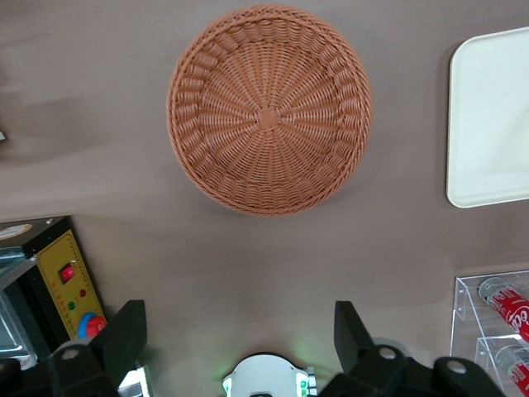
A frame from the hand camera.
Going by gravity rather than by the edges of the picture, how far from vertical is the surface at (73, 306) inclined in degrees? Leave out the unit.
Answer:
1
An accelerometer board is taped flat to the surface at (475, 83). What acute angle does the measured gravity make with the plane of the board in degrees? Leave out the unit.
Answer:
90
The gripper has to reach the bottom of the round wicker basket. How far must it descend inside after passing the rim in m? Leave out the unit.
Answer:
0.046
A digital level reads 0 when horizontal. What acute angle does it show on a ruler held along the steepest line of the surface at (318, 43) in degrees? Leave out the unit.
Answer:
64
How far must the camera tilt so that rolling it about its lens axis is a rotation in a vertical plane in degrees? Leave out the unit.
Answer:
69
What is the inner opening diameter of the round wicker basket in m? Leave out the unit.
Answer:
0.273
